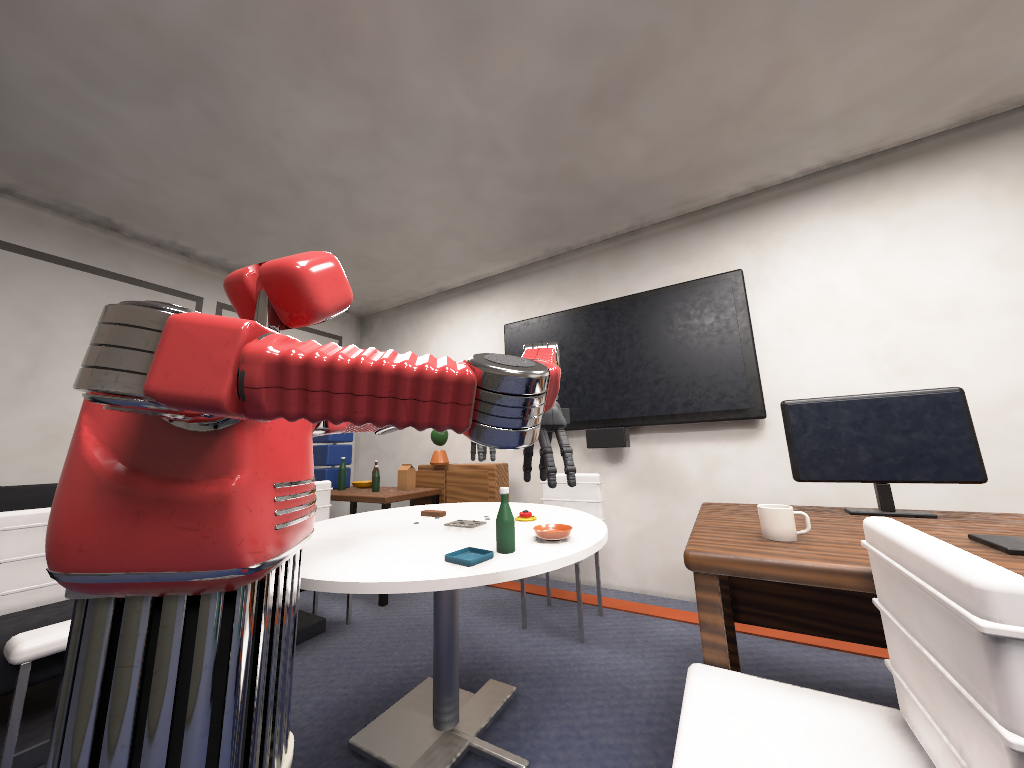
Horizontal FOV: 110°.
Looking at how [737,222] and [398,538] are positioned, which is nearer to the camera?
[398,538]

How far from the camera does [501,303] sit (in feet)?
11.895

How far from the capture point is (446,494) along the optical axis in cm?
325.6

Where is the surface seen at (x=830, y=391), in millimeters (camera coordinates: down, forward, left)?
(47, 2247, -1990)

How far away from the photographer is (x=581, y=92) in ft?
6.069

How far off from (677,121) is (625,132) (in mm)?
282

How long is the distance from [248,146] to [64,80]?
708 millimetres

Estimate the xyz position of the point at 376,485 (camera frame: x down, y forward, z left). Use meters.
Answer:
(0.853, 3.021, 1.138)

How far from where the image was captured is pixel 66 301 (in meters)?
2.572

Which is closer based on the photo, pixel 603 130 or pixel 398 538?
pixel 398 538

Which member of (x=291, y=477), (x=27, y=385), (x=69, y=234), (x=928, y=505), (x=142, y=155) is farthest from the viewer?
(x=69, y=234)

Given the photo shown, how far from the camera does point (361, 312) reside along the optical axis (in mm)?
4580

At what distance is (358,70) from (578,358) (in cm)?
220.7

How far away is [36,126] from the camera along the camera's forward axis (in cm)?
193.5

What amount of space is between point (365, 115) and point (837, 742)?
284.4cm

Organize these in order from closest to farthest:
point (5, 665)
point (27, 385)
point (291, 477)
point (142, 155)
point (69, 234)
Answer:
point (291, 477), point (5, 665), point (142, 155), point (27, 385), point (69, 234)

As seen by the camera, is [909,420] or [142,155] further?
[142,155]

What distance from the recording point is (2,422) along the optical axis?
228.2 cm

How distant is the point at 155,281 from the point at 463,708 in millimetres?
3853

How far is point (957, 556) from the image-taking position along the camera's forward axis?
512 millimetres

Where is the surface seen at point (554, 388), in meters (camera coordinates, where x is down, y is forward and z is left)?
(0.006, 0.507, -0.060)

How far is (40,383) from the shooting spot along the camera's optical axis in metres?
2.429

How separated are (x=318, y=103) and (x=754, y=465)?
3.327 meters
